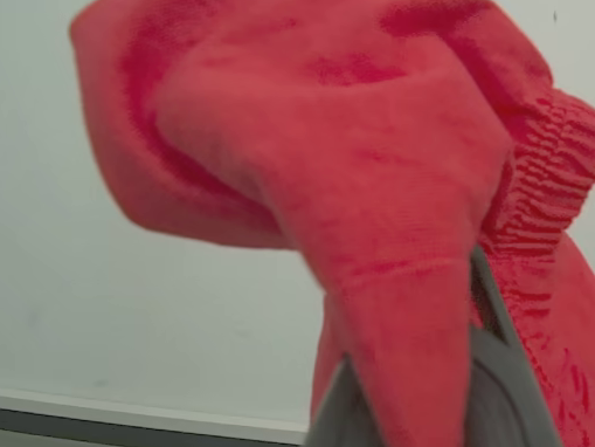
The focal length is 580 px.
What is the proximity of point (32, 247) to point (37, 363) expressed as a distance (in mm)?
173

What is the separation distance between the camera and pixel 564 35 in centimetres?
50.7

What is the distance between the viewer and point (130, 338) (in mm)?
799

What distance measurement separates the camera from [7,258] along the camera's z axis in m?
0.808

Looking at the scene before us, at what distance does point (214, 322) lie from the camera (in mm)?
751

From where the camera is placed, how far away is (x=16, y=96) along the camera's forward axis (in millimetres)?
721

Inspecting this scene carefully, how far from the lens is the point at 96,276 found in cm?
77.9

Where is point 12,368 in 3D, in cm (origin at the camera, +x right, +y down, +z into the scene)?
(-37.8, 19.6, 87.6)

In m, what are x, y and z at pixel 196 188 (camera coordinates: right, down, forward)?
(-0.016, -0.006, 0.098)

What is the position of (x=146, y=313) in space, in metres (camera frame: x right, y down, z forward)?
(-0.183, 0.111, 0.777)

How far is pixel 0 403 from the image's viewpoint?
896mm

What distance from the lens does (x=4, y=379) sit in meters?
0.888

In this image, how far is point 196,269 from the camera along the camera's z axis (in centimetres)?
73.2
